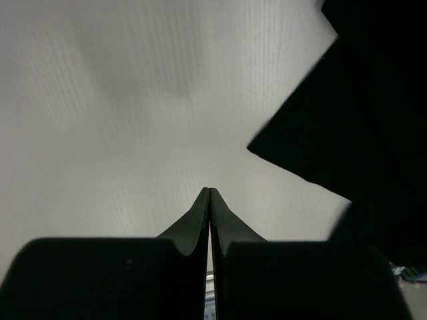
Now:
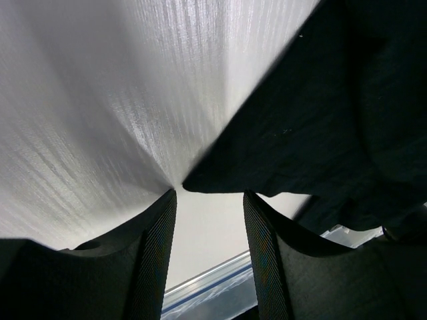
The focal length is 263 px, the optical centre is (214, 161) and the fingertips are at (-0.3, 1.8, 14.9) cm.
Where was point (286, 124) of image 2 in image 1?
[318, 119]
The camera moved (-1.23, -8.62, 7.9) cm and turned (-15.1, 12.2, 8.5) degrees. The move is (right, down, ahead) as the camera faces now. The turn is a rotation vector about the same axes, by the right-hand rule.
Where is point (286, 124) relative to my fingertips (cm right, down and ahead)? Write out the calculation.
In image 1: (318, 119)
Lens distortion: small
With the camera's turn undone = (318, 119) rotated by (15.1, -12.2, -8.5) degrees = (251, 36)
Parallax in y = 36 - 124 = -88 px
Pixels from centre = 36 - 161 = -125 px
Depth = (focal length × move down - pixels from centre × move ahead) / parallax = (263 × (-8.62) - (-125) × 7.9) / (-88) = (-2267.06 - (-987.5)) / (-88) = -1279.56 / (-88) = 14.5 cm
Right of the camera = (x - centre x) × depth / focal length = (286 - 214) × 14.5 / 263 = 4.0 cm
Down from the camera = (y - centre y) × depth / focal length = (124 - 161) × 14.5 / 263 = -2.0 cm
Offset = (right, down, depth) - fingertips = (4.0, -2.0, 14.5) - (-0.3, 1.8, 14.9) = (4.3, -3.8, -0.4) cm
Between the fingers? no
